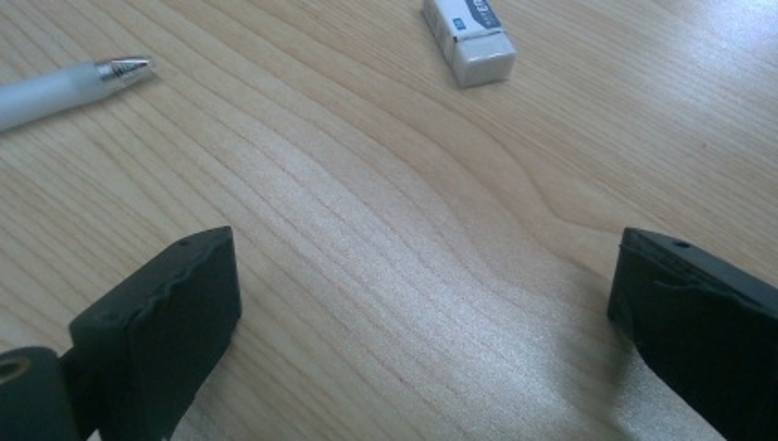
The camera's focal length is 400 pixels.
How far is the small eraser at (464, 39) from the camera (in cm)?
12.5
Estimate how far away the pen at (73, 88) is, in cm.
12.2
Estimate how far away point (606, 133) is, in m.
0.12
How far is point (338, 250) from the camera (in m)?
0.11
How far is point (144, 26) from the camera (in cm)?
14.6
